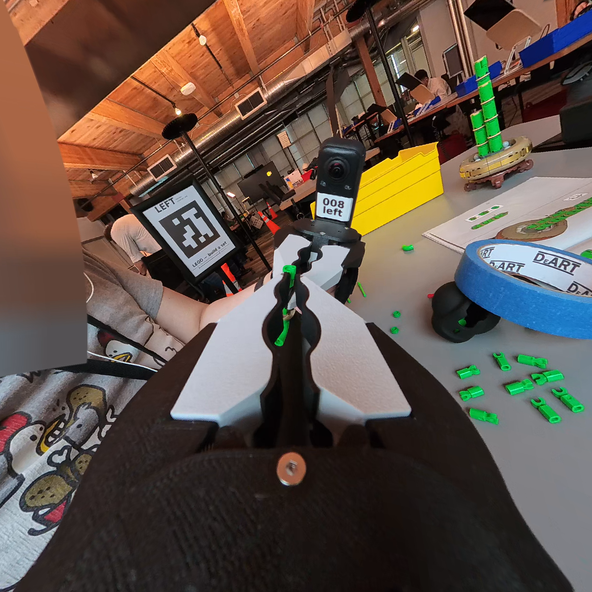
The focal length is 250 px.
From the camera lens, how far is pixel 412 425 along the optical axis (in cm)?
6.2

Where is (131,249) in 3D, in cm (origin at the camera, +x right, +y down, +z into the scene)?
(-105.8, -29.8, 159.7)

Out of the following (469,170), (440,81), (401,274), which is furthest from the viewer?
(440,81)

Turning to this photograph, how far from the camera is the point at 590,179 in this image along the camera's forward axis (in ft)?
1.006

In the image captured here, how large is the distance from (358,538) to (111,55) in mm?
3903

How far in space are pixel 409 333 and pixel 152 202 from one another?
2.857 feet

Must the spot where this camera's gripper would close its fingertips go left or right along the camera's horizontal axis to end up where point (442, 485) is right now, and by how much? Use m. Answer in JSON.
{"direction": "right", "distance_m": 0.030}

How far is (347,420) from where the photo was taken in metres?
0.066

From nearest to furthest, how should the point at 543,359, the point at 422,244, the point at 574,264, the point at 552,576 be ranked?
the point at 552,576 < the point at 543,359 < the point at 574,264 < the point at 422,244

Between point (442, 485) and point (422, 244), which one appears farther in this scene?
point (422, 244)

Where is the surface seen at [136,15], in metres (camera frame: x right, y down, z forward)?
(-1.475, -2.592, 2.296)

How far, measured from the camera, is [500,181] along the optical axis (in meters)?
0.410

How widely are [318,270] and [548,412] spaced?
163 mm

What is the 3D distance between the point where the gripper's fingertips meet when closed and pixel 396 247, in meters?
0.342

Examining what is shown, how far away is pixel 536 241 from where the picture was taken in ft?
0.832

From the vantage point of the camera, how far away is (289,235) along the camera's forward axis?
24.7 centimetres

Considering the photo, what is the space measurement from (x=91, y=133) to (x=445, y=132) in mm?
5883

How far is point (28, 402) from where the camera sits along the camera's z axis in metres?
0.212

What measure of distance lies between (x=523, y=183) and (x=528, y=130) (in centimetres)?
35.3

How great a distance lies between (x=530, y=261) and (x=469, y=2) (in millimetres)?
7818

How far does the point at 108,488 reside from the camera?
0.051 metres

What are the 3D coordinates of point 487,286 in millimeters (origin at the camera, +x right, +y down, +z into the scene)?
(131, -7, 171)

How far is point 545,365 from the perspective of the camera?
0.546ft

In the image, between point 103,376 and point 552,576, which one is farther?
point 103,376

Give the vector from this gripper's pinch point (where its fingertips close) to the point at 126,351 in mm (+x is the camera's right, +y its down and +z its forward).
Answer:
(-209, 83, 155)

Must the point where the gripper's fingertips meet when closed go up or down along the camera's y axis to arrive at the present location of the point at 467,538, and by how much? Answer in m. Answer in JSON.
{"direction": "down", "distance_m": 0.054}

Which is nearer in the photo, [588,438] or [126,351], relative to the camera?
[588,438]
